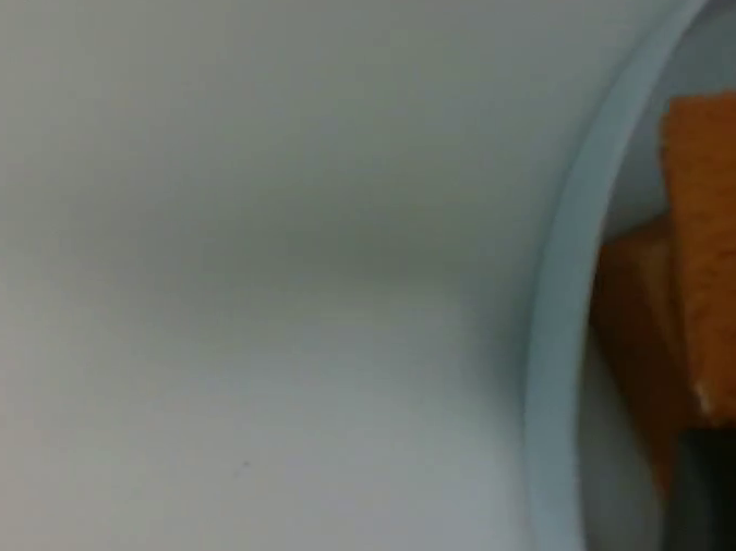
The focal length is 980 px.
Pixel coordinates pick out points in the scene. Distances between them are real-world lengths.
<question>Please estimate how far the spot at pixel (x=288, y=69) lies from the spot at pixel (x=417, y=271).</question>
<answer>37 mm.</answer>
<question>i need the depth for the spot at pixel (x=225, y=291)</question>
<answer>136 mm.</answer>
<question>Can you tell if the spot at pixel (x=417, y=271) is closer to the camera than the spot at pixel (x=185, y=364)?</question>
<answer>No.</answer>
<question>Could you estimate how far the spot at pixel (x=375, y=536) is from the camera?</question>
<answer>147 mm.</answer>
